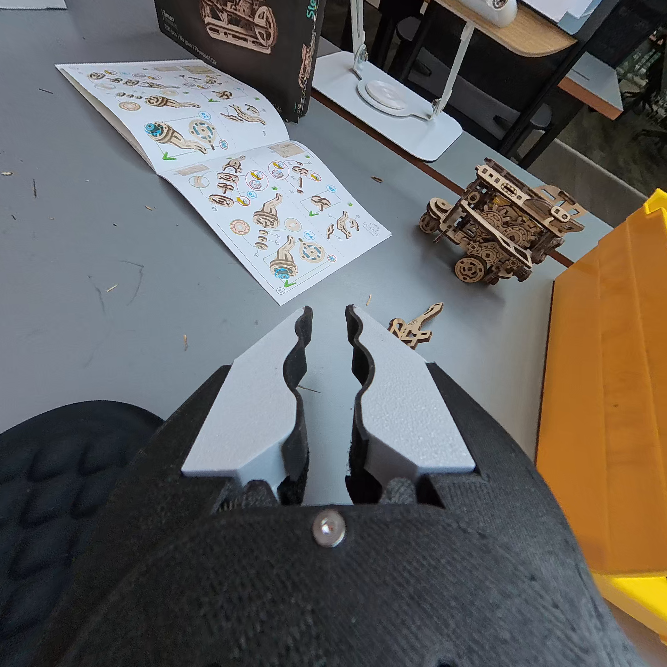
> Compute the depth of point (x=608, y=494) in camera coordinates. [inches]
5.7 in
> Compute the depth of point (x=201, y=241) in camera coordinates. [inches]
8.2 in
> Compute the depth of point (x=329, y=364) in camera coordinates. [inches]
7.5 in
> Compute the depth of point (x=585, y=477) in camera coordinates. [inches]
6.3 in
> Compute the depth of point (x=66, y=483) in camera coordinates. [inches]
4.5 in
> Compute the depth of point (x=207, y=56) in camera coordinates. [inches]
12.2 in
